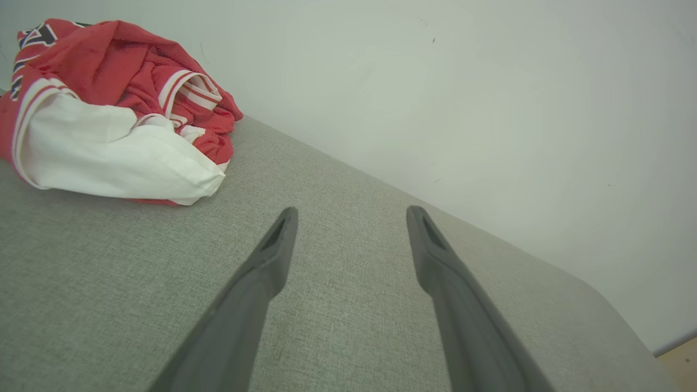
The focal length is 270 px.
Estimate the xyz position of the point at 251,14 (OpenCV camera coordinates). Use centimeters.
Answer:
(-18.3, -36.1, 48.1)

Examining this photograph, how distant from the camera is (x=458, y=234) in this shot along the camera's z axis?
0.453 metres

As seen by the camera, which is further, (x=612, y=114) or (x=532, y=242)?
(x=532, y=242)

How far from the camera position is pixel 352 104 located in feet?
1.827

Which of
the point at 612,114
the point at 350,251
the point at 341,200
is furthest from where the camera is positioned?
the point at 612,114

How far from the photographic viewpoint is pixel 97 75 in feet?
0.647

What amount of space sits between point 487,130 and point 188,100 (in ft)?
1.857

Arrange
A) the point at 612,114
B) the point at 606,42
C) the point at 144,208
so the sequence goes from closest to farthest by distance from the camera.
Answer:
the point at 144,208 < the point at 606,42 < the point at 612,114

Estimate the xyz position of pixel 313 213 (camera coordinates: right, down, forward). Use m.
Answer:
(-0.040, 0.007, 0.299)

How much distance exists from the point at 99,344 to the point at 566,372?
0.449 metres

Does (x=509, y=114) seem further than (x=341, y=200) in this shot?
Yes

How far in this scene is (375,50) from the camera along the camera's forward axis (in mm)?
507

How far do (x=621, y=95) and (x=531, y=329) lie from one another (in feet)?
1.847

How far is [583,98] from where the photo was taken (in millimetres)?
537

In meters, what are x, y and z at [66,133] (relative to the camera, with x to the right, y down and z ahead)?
(-0.187, -0.049, 0.165)

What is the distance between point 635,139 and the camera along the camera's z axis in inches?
22.60

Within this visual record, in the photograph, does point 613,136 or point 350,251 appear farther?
point 613,136

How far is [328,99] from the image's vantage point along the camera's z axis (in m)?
0.553

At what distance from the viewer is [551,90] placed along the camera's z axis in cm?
53.2

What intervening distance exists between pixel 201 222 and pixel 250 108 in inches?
16.50

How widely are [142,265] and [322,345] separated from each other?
140 mm

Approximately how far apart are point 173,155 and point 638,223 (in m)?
1.047

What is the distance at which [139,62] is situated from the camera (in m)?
0.227
